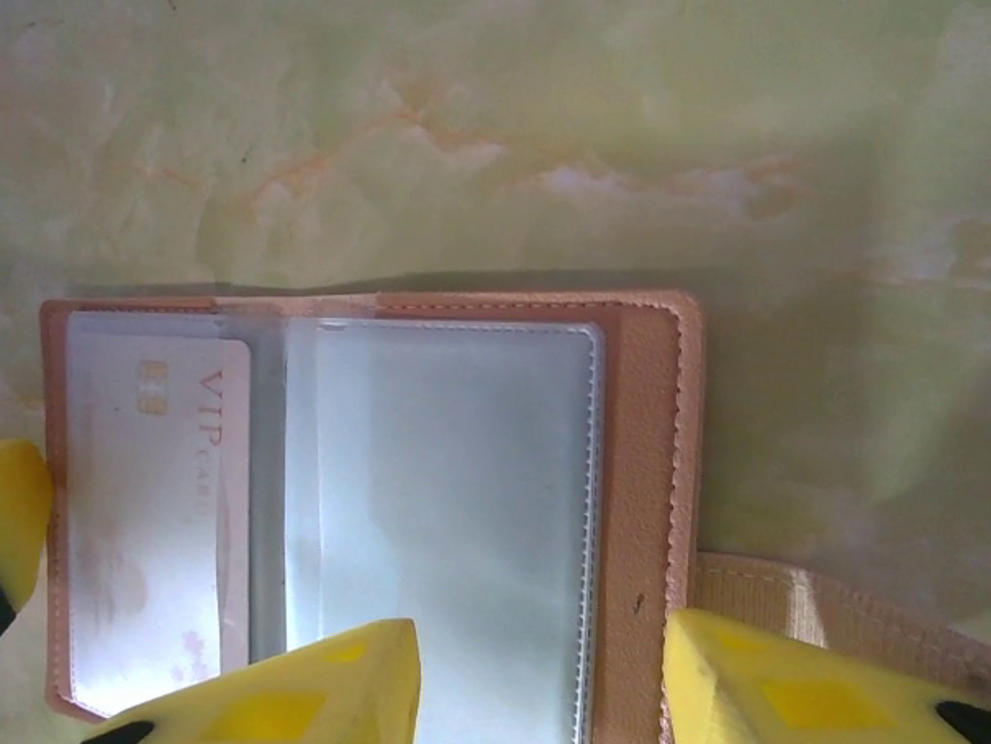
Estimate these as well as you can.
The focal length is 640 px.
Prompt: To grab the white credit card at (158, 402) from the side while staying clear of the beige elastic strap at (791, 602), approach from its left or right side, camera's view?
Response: left

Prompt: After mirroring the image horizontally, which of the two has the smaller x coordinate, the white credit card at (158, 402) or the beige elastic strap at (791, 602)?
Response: the beige elastic strap

